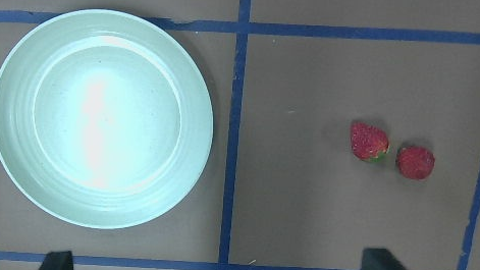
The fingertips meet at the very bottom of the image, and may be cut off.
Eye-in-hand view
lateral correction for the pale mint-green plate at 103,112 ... Left.
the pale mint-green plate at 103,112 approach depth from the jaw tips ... 27.9 cm.
